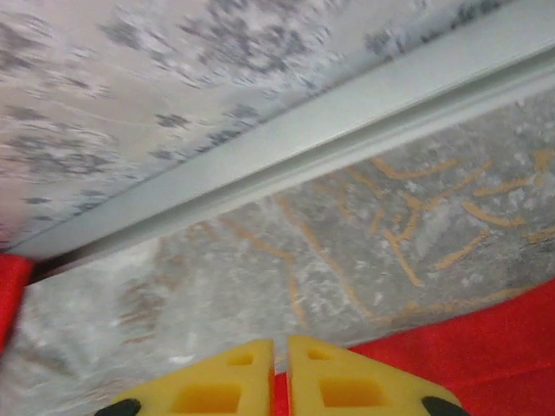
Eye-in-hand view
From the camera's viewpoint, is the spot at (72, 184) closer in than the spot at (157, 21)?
no
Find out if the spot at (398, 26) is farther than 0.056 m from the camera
yes
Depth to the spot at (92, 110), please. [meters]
0.154 m
